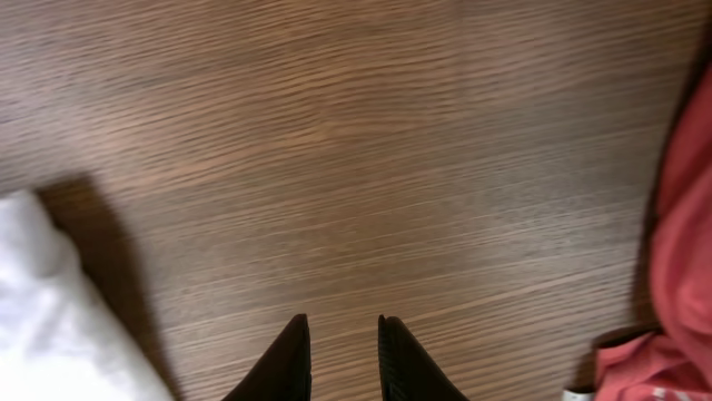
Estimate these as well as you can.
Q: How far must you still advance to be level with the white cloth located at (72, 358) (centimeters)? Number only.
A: 7.2
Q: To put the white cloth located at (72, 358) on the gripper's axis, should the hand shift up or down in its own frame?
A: down
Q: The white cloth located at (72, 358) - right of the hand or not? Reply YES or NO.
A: NO
